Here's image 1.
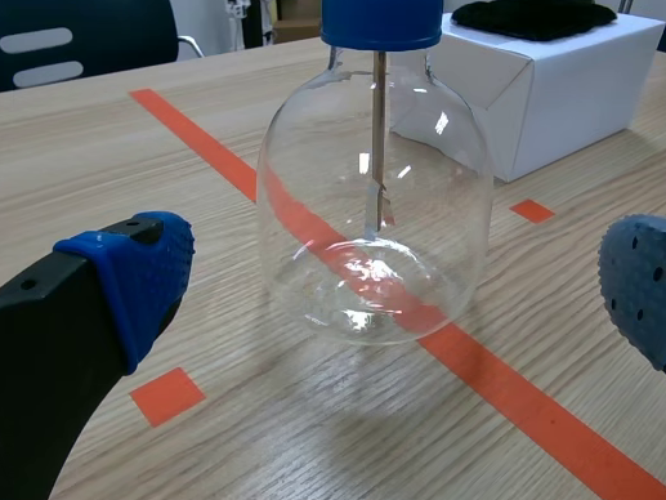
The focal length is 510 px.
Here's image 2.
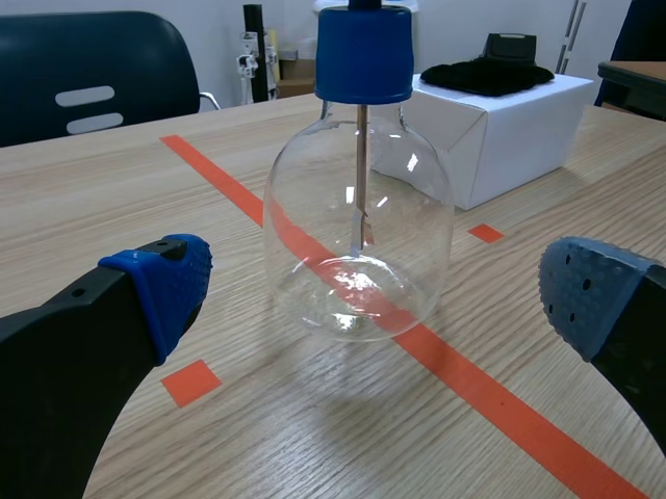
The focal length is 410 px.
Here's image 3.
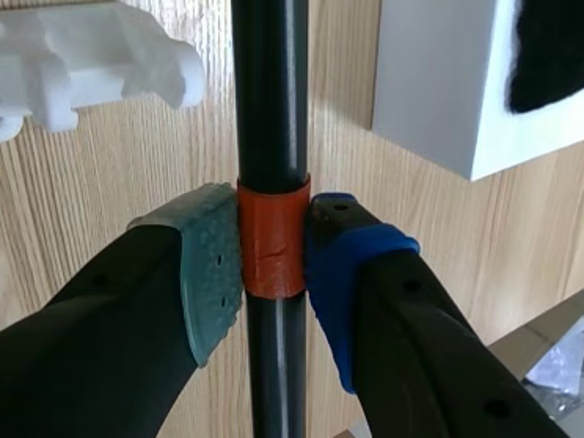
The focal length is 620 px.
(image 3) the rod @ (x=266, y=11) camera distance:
3.9 inches
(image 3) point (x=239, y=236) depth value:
4.8 inches
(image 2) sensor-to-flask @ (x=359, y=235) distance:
6.4 inches
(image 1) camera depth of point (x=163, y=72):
18.7 inches
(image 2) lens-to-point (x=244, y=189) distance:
13.3 inches
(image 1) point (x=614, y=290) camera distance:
4.0 inches
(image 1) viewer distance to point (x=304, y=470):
6.3 inches
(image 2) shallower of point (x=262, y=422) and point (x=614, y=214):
Point (x=262, y=422)
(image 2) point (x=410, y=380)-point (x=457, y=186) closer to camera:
Point (x=410, y=380)
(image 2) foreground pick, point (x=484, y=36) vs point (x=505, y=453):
Point (x=505, y=453)
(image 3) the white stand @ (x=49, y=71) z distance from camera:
7.8 inches
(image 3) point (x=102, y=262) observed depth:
3.7 inches
